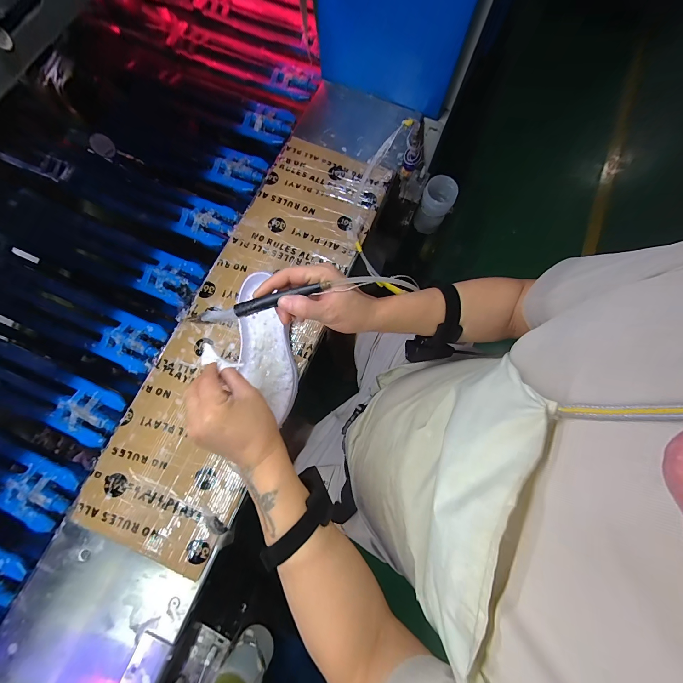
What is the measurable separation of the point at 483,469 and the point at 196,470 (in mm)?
435

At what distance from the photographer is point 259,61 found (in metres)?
0.762

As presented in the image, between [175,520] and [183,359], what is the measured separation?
0.251 metres

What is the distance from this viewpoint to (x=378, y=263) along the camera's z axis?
123.7cm

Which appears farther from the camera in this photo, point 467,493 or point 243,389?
point 243,389

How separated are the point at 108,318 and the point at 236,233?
30.1 centimetres

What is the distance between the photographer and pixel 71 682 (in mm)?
414

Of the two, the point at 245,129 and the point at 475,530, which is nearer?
the point at 475,530

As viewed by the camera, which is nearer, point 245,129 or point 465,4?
point 465,4

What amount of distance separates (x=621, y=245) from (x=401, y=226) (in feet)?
4.420

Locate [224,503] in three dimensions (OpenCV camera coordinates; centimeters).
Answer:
(-18.2, 25.2, 45.6)

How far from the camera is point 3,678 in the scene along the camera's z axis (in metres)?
0.410

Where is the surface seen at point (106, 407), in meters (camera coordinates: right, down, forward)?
(-0.432, 0.121, 0.539)

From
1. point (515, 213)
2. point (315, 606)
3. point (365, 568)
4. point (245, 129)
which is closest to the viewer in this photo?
point (315, 606)

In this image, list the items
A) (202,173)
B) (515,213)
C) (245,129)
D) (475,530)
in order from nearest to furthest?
(475,530), (245,129), (202,173), (515,213)

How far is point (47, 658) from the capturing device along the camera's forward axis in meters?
0.416

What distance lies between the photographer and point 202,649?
468 mm

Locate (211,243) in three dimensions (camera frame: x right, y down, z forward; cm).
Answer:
(-27.1, -20.3, 61.1)

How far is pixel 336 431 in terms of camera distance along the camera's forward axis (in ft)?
1.958

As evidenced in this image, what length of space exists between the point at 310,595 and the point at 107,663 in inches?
15.49

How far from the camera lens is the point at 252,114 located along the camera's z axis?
694 millimetres

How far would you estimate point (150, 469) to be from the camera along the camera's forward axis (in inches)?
18.38

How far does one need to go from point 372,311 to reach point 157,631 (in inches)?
21.57
